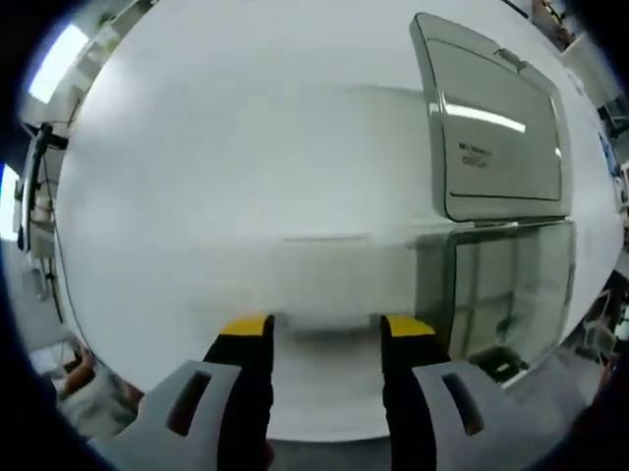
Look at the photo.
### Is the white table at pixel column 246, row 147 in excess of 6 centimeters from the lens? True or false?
True.

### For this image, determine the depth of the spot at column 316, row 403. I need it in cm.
12.0 centimeters.

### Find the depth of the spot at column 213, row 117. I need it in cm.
13.2 centimeters.

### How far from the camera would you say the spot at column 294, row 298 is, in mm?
125 millimeters.

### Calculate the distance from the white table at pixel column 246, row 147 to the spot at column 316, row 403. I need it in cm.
19.9 centimeters.

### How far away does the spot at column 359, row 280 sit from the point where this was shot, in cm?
12.4 centimeters.

